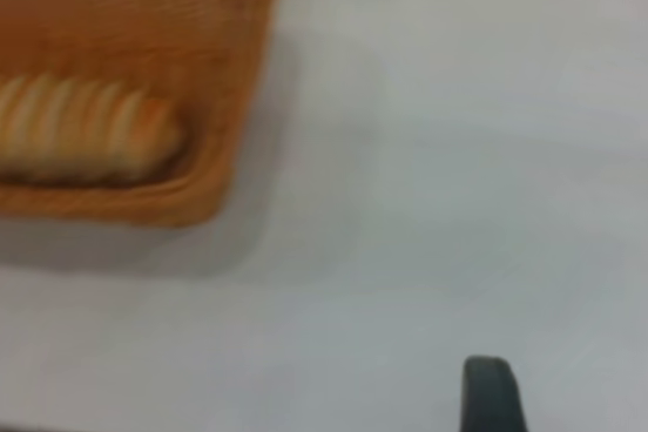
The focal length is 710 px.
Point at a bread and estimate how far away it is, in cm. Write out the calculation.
Pixel: (76, 130)
Opposite edges: (87, 183), (92, 81)
Size in pixels = sqrt((92 - 87)^2 + (183 - 81)^2) = 102 px
Real size ≈ 6.4 cm
Depth = focal length * real size / size in pixels = 710 * 6.4 / 102 = 44.5 cm
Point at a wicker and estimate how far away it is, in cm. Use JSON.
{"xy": [168, 18], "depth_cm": 49.4}
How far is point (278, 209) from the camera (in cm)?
46.8
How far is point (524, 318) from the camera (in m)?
0.432
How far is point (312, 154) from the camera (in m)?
0.486
